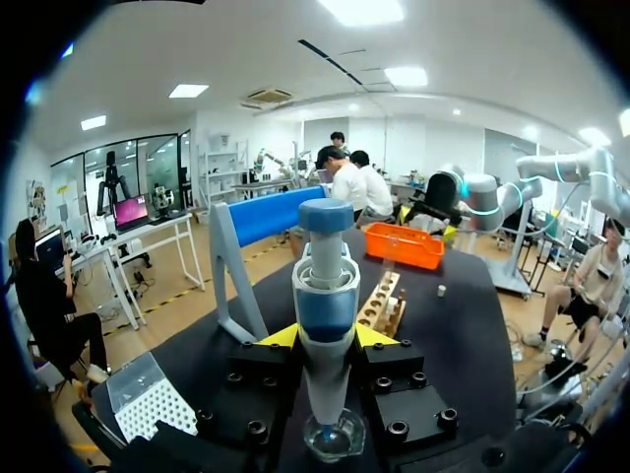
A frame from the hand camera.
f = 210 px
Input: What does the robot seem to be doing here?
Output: It seems to be using a held pipette-like tool to draw or dispense liquid at a small clear container.
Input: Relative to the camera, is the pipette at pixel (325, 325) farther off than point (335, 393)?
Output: no
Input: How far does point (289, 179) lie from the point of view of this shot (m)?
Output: About 3.0 m.
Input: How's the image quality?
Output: It's brightly lit and mostly clear, with strong fisheye distortion and dark corners.
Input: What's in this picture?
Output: A wide-angle wrist view of a gripper holding a blue and white tool over a small clear container on a black table, with people and robot arms in a bright lab behind it.
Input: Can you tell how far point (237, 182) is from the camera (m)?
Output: Looks like 4.7 m.
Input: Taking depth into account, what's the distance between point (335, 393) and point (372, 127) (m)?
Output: Around 6.0 m, point to point.
